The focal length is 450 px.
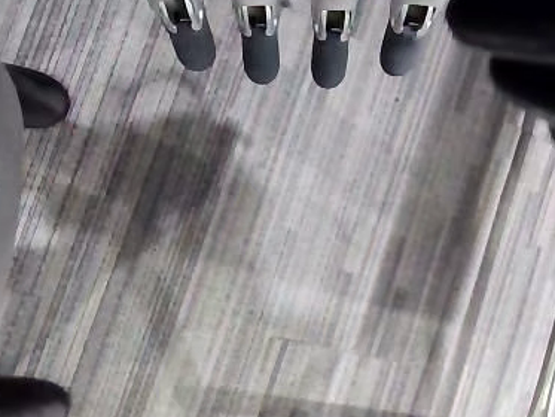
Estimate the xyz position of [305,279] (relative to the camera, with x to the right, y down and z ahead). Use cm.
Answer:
(4.2, 10.1, 65.4)

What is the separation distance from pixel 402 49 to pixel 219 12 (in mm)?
476

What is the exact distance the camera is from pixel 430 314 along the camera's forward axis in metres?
0.730

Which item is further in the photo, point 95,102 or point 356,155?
point 356,155

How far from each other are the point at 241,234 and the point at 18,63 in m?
0.323

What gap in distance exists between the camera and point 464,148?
0.711 meters

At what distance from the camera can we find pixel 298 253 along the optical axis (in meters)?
0.646

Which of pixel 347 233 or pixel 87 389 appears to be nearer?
pixel 87 389

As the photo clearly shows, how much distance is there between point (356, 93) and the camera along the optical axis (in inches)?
25.32

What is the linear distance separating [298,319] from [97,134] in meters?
0.362

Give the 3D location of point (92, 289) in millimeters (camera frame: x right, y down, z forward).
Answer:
(-220, 96, 571)

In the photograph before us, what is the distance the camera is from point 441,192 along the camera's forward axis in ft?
2.318

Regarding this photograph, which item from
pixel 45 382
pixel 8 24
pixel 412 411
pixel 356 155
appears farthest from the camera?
pixel 412 411

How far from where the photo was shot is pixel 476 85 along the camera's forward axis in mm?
702

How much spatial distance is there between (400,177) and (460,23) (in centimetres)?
62.5

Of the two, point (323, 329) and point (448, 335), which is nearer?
point (323, 329)

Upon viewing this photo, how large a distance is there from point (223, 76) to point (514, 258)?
0.579 m

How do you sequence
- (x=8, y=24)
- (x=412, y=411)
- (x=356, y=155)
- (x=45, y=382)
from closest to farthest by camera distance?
(x=8, y=24), (x=45, y=382), (x=356, y=155), (x=412, y=411)

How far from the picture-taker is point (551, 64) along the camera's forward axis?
0.226 ft

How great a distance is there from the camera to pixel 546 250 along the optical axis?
794mm

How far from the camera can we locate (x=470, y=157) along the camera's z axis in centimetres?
71.6

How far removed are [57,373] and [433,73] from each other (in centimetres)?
65.1

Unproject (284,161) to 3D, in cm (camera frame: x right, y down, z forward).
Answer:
(1.1, -6.5, 62.4)
